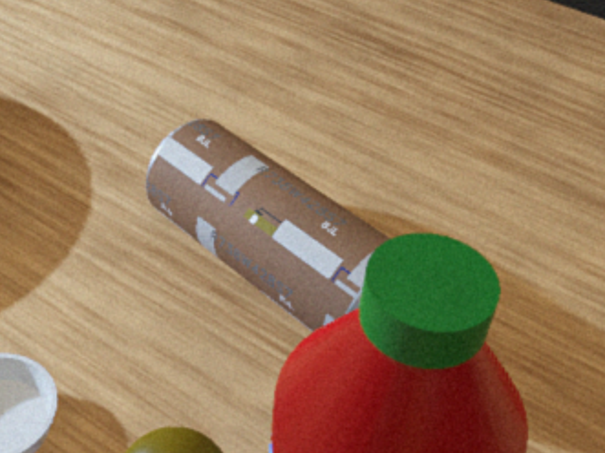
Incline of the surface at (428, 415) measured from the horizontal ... 58°
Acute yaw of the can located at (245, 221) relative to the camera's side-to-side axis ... 44°
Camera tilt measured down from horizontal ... 44°
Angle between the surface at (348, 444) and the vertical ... 32°
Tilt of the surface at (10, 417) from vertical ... 90°
